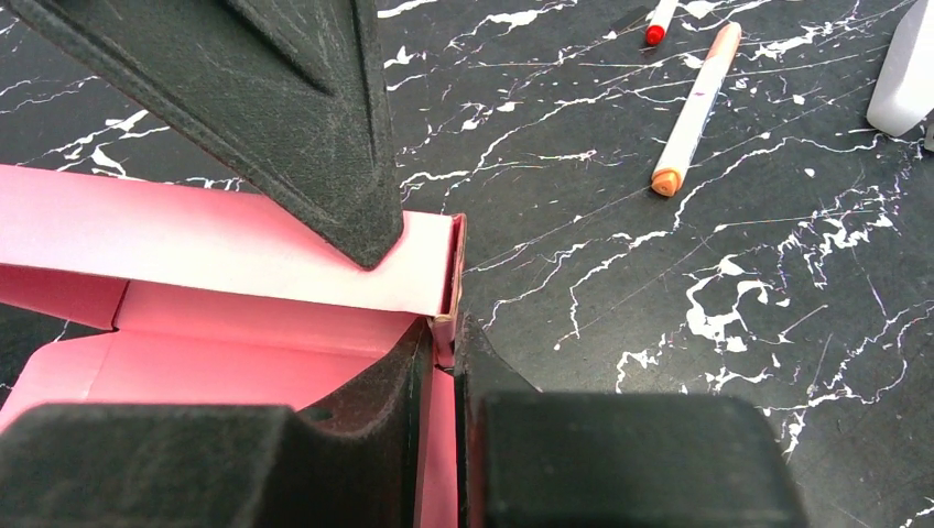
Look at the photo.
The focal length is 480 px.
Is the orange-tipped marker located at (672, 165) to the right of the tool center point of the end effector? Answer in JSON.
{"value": true}

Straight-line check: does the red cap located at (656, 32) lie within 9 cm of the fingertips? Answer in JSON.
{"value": false}

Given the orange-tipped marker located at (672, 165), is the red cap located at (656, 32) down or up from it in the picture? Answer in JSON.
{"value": "up"}

